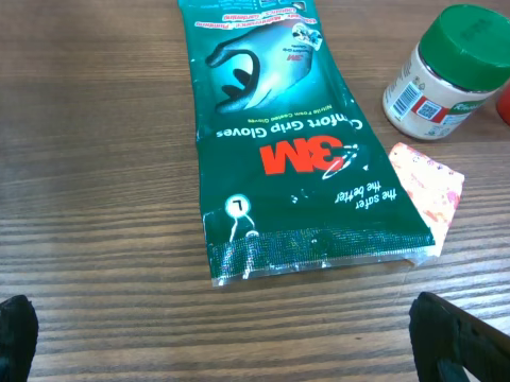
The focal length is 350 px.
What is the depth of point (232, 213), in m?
0.216
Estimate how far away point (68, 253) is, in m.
0.219
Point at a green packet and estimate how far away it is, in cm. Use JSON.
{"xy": [307, 207], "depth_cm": 22.0}
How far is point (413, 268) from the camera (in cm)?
23.9
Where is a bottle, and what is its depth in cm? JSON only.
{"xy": [472, 49], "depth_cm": 23.1}
